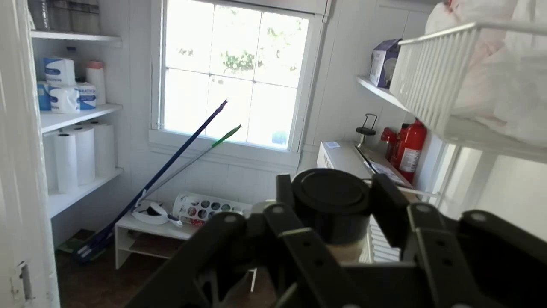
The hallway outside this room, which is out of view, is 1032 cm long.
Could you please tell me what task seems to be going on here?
Holding a black-lidded container
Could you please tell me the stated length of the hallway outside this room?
1032 cm
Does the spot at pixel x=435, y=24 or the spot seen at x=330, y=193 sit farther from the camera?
The spot at pixel x=435, y=24.
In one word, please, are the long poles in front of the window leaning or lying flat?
Leaning
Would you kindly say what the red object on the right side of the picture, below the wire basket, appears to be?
A fire extinguisher
